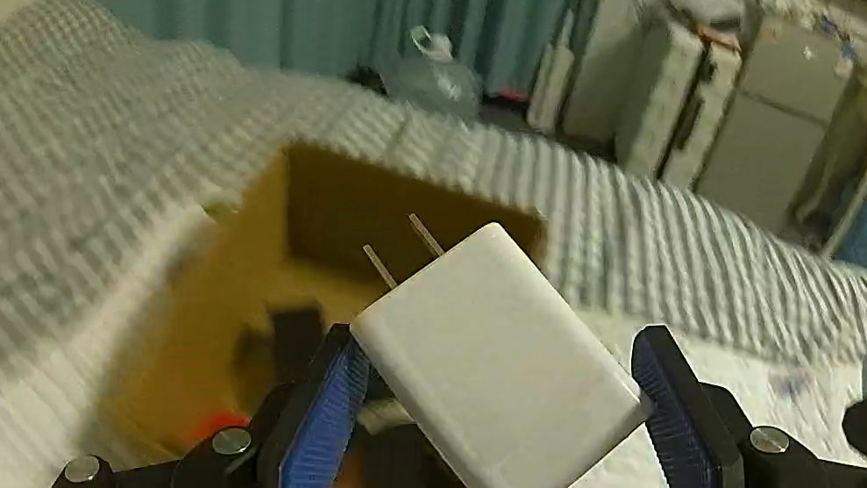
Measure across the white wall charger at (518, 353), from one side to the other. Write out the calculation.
True size ≈ 3.9 cm
Opposite edges: (425, 433), (572, 309)
Size in pixels = √((572 − 425)² + (433 − 309)²) = 192 px
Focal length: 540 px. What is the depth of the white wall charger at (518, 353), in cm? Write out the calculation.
Distance = focal length × true size ÷ size in pixels = 540 × 3.9 ÷ 192 = 11.0 cm
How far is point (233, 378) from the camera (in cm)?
31.4
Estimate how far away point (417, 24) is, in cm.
227.6
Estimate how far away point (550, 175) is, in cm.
55.1
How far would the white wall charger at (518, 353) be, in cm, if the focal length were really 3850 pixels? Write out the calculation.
Distance = focal length × true size ÷ size in pixels = 3850 × 3.9 ÷ 192 = 78.2 cm
